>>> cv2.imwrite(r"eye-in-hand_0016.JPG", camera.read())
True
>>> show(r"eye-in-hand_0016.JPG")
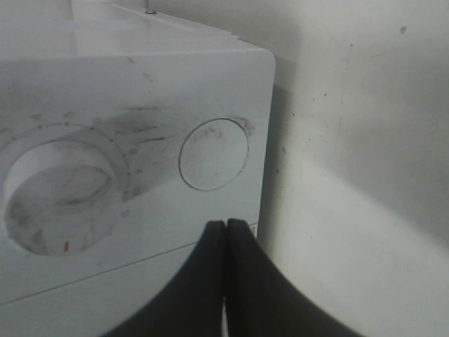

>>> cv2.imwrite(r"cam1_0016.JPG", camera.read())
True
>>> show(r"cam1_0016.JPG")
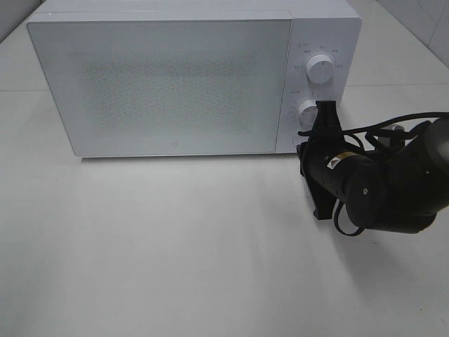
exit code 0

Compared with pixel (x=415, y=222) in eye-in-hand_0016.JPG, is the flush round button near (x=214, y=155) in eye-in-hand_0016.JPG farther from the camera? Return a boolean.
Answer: true
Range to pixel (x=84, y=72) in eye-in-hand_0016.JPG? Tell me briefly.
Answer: 11.9 cm from the camera.
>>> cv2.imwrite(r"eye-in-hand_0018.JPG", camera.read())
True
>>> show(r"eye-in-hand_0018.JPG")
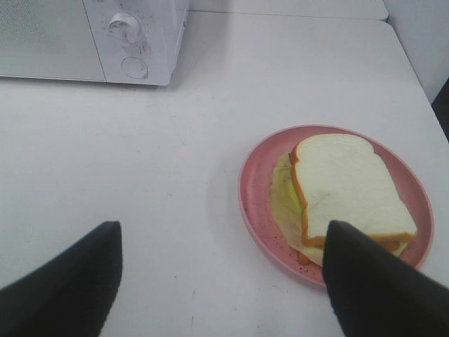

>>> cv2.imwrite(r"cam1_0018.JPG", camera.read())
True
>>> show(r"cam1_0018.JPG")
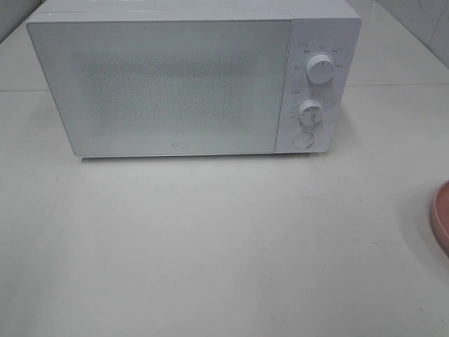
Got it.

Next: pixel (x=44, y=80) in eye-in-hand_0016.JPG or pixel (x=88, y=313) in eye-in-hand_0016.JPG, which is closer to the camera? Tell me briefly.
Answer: Closer: pixel (x=44, y=80) in eye-in-hand_0016.JPG
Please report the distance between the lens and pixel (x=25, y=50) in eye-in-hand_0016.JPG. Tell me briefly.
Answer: About 11.9 cm from the camera.
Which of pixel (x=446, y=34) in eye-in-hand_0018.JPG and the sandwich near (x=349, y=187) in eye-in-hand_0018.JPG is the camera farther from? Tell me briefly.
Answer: That would be pixel (x=446, y=34) in eye-in-hand_0018.JPG.
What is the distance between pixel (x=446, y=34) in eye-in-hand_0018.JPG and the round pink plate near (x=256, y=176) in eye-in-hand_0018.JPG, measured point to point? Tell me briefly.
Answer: The distance is about 35.4 cm.
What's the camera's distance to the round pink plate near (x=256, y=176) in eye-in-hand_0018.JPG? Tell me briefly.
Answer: The depth is 42.3 cm.
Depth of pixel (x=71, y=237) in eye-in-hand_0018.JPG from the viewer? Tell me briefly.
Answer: 38.1 cm or so.
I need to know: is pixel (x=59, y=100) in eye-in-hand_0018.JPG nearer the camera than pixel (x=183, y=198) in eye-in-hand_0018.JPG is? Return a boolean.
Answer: false
